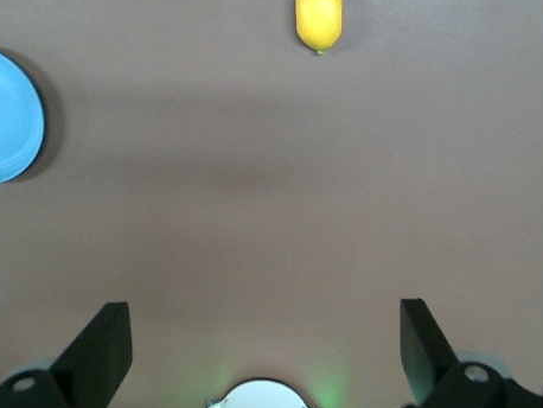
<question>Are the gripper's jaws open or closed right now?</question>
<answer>They are open.</answer>
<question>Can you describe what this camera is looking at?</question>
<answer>The view shows a plain, greyish-brown surface with a yellow, lemon-like object at the top edge and part of a round blue object at the left edge. Two black gripper fingers reach in from the bottom corners, with a rounded white shape between them and a faint green glow nearby.</answer>
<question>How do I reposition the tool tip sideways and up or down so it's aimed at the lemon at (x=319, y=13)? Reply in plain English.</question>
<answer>That's 41 millimeters right and 164 millimeters up.</answer>
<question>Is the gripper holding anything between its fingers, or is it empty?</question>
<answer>The gripper looks empty, with nothing held between its fingers.</answer>
